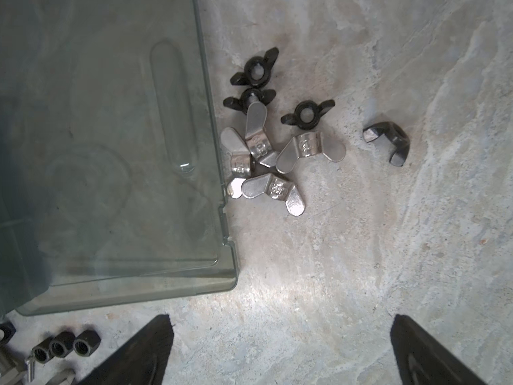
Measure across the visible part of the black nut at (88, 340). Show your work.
Real size ≈ 2.9 cm
Opposite edges: (76, 353), (96, 333)
Size in the image = √((96 − 76)² + (353 − 333)²) = 28 px
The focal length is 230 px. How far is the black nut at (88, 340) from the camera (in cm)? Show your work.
Depth = focal length × real size / size in the image = 230 × 2.9 / 28 = 23.8 cm
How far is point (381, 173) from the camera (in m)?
0.182
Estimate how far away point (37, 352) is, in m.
0.246
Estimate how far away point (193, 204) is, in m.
0.205
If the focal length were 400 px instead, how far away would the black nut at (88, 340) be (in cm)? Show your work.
Depth = focal length × real size / size in the image = 400 × 2.9 / 28 = 41.4 cm
